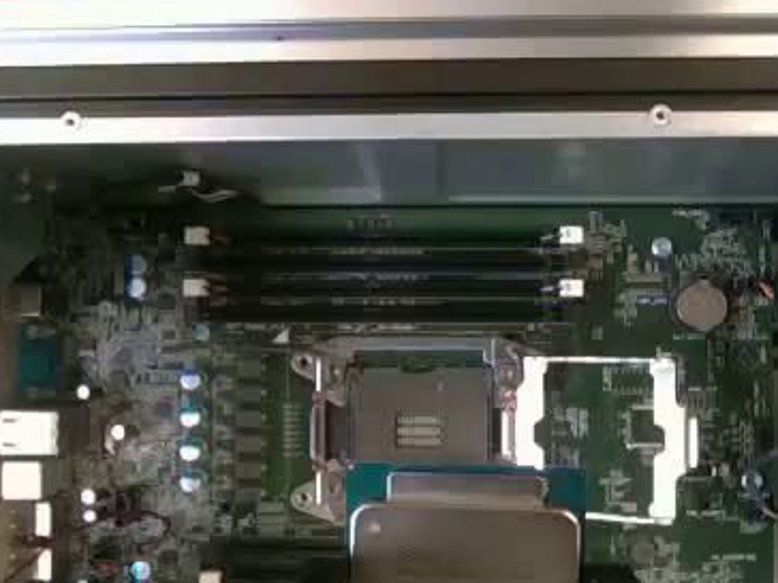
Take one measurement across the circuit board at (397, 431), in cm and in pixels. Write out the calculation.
Actual size ≈ 27.5 cm
Endpoints: (90, 430), (768, 433)
Size in the image = √((768 − 90)² + (433 − 430)²) = 678 px
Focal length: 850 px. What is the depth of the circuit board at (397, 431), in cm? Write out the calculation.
Distance from the camera = focal length × actual size / size in the image = 850 × 27.5 / 678 = 34.5 cm
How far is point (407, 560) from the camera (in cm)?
15.9
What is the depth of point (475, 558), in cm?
15.9
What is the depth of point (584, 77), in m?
0.195
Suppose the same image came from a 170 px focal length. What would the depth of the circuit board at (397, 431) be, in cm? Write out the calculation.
Distance from the camera = focal length × actual size / size in the image = 170 × 27.5 / 678 = 6.9 cm
